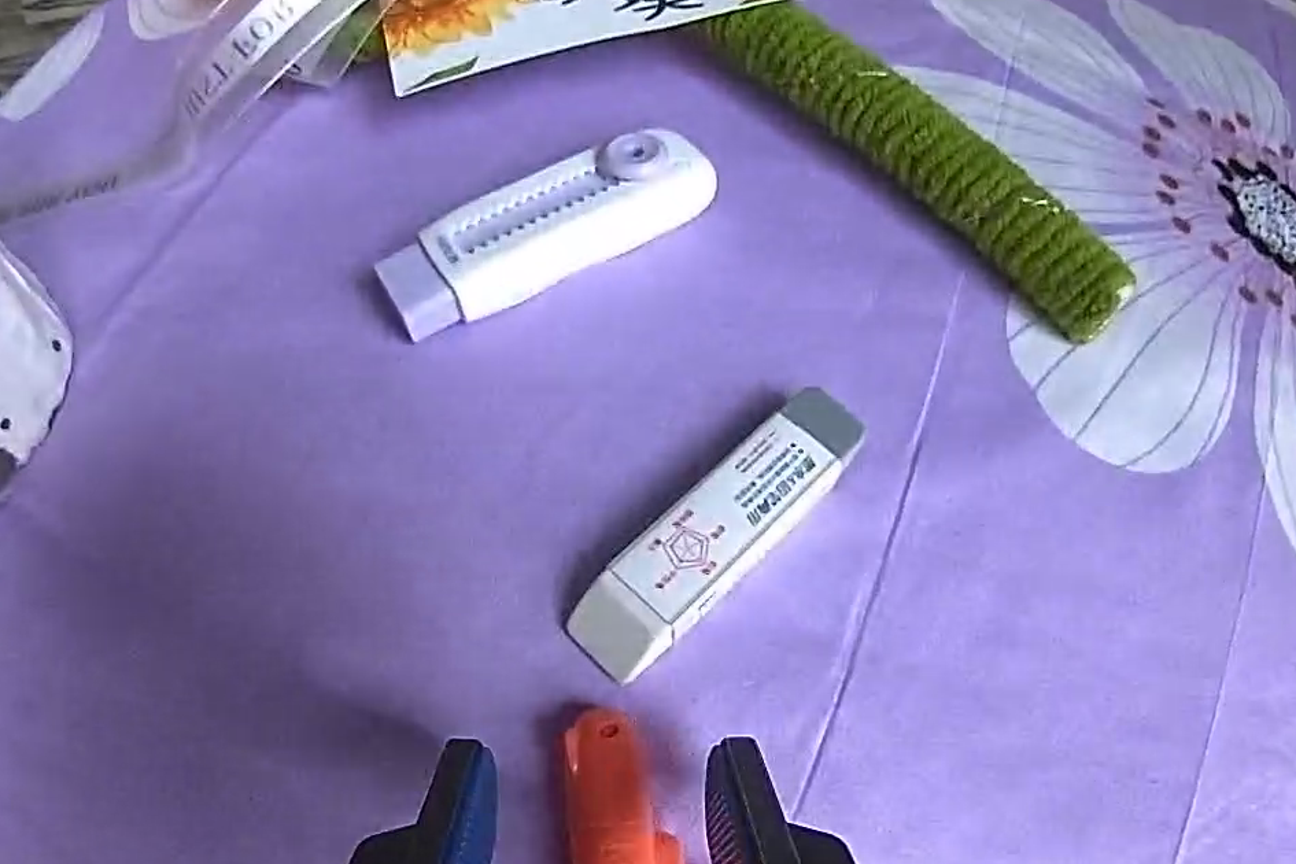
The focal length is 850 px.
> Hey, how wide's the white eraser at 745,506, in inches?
0.7 inches
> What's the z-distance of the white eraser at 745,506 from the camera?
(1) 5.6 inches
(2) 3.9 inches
(1)
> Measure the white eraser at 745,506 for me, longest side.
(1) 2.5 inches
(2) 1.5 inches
(1)
